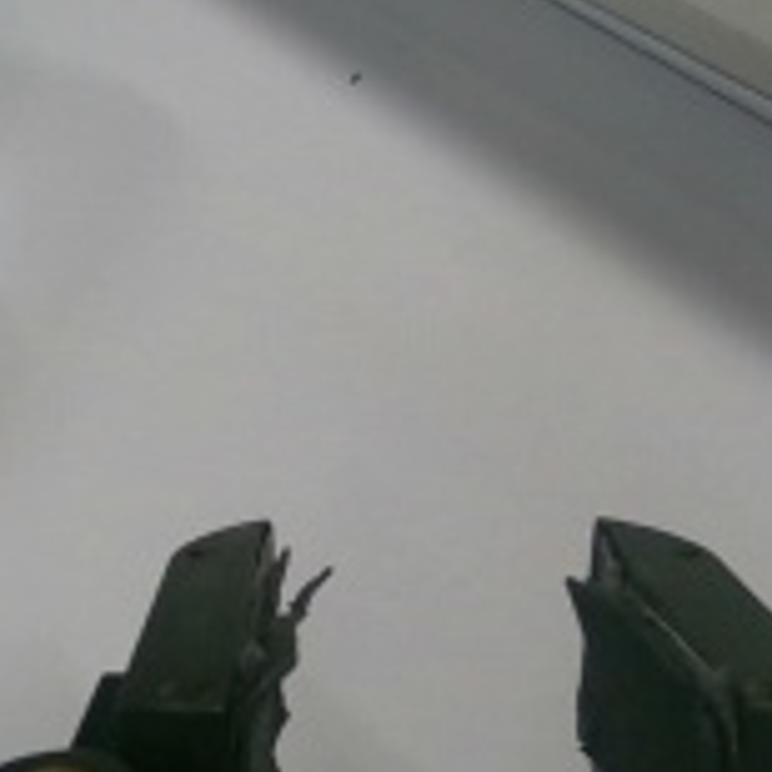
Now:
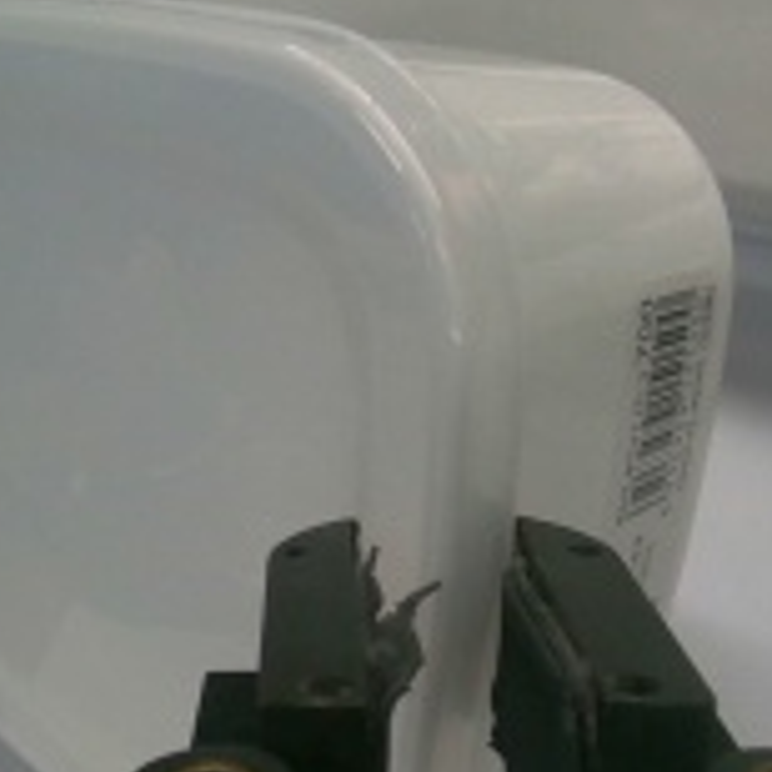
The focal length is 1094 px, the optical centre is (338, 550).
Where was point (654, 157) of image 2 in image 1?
out of view
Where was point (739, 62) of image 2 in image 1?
out of view
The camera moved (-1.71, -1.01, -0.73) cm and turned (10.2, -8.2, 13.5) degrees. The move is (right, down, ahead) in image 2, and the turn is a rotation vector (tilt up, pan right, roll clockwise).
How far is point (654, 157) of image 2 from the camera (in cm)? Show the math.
Same point in image 1: out of view, so can't triangulate
Depth by eye ≈ 11.6 cm
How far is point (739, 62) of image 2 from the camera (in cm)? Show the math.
Same point in image 1: out of view, so can't triangulate
Depth by eye ≈ 24.8 cm
